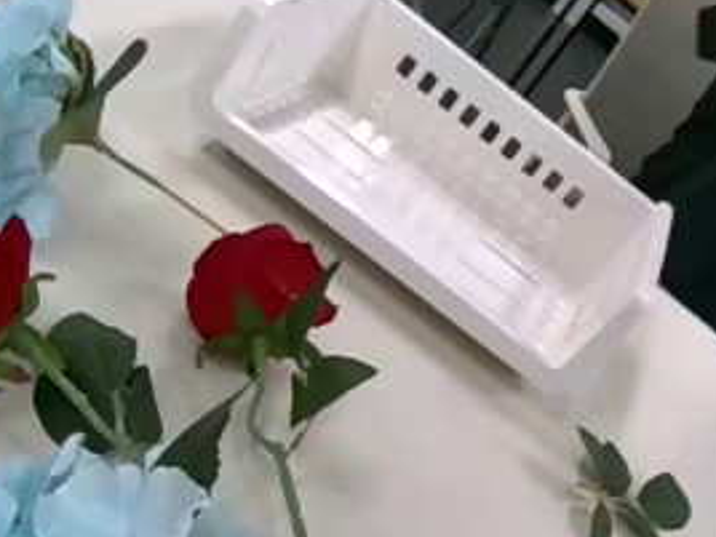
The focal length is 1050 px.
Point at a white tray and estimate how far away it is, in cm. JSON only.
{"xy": [353, 105], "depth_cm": 99.4}
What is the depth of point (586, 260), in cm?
100.3
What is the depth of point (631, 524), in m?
0.762
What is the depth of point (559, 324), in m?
0.922
